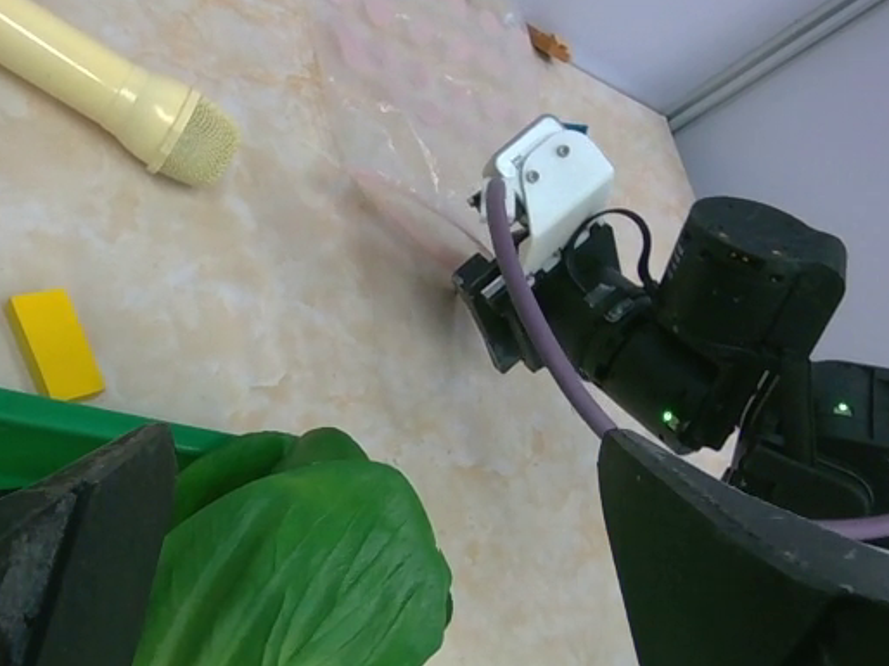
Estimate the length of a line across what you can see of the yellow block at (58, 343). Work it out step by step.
Real size: about 2.7 cm
Opposite edges: (25, 358), (85, 333)
Size in pixels = sqrt((85 - 25)^2 + (358 - 333)^2) = 65 px
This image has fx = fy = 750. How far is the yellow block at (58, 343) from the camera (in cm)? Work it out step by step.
Depth = focal length * real size / size in pixels = 750 * 2.7 / 65 = 31.2 cm
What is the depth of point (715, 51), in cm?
88.8
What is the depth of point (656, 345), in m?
0.362
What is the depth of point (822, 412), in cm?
33.5
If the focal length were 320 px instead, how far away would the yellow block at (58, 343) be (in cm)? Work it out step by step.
Depth = focal length * real size / size in pixels = 320 * 2.7 / 65 = 13.3 cm
